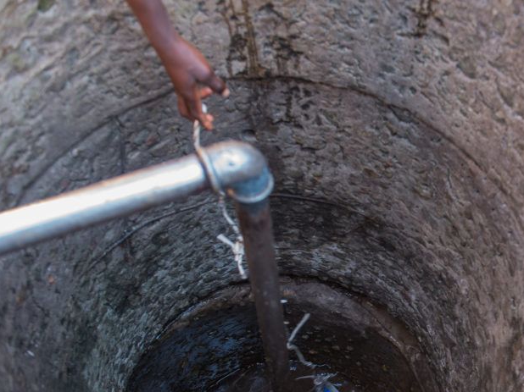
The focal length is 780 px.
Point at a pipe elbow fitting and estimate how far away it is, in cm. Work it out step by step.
Location: (240, 170)
Opposite edges: (210, 145), (268, 196)
Size in the image = sqrt((268 - 210)**2 + (196 - 145)**2) = 77 px
Actual size ~ 11.0 cm
Depth = focal length * actual size / size in the image = 780 * 11.0 / 77 = 111.4 cm
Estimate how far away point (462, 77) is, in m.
1.451
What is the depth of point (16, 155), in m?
1.429
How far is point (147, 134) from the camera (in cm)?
161.0
